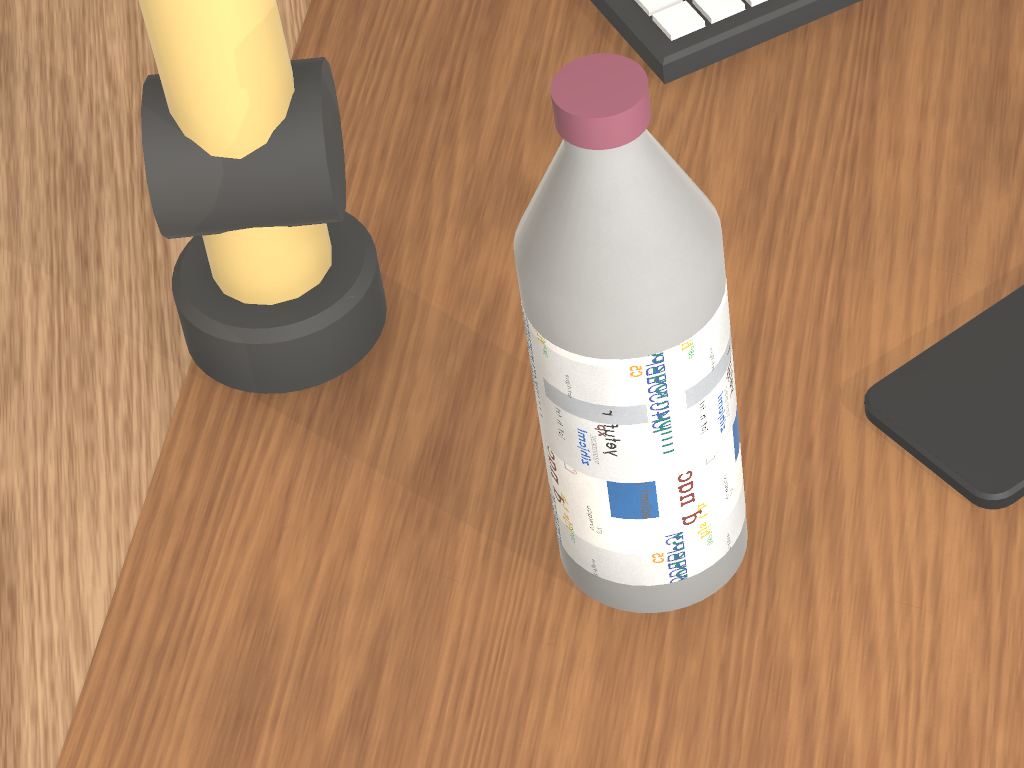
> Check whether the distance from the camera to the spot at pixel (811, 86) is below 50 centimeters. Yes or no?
No
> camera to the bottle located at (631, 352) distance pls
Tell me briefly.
96.3 centimeters, roughly.
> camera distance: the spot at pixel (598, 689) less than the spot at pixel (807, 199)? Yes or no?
Yes
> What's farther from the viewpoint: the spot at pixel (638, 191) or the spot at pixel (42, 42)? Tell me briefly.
the spot at pixel (42, 42)
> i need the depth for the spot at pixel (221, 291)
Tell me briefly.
Somewhere near 114.2 centimeters.
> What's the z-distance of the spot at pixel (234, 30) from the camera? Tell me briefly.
About 103.5 centimeters from the camera.
